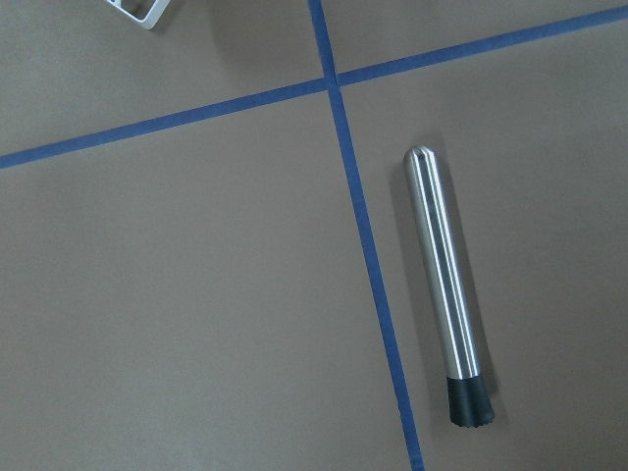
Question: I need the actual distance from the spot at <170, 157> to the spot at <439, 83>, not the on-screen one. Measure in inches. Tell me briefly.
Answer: About 8.4 inches.

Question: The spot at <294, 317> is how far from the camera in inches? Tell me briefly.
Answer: Approximately 14.1 inches.

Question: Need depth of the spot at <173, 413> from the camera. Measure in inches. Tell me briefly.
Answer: Estimated at 14.4 inches.

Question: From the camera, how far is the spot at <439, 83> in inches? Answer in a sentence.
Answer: The depth is 13.6 inches.

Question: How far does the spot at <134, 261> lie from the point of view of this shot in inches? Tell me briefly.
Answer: Looks like 14.2 inches.

